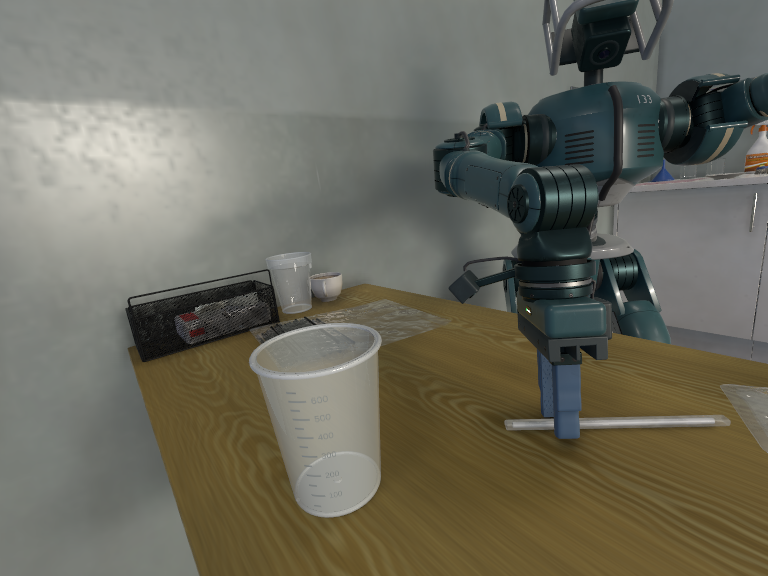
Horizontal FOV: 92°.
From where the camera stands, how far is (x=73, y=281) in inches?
27.30

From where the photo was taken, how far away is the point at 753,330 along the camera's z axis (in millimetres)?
1774

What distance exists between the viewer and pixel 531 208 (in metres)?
0.322

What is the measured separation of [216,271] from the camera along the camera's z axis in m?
0.846

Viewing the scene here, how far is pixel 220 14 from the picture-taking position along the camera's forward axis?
2.582 feet

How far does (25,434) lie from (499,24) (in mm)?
1744

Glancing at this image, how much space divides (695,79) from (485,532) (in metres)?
0.967

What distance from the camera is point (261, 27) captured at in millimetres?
841

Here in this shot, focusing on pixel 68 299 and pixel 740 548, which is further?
pixel 68 299

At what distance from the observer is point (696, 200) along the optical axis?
1.814 meters

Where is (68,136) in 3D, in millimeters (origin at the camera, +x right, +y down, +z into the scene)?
(-564, -271, 664)

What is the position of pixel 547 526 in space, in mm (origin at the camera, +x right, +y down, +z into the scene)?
(118, 173, 269)

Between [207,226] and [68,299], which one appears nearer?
[68,299]

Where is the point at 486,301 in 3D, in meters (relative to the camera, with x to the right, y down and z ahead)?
(0.411, 0.054, 1.492)

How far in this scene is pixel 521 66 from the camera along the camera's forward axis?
144.1 cm

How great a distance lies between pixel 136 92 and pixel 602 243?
3.665 feet

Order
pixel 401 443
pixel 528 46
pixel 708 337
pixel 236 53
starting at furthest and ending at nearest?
pixel 708 337 > pixel 528 46 > pixel 236 53 > pixel 401 443

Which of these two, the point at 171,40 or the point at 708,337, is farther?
the point at 708,337

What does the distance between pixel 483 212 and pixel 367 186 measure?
544 millimetres

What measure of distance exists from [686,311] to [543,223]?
2185 mm

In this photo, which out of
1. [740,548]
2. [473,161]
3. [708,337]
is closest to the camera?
[740,548]

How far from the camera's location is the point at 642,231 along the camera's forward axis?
202.0 cm

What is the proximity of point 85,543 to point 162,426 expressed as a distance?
0.574m
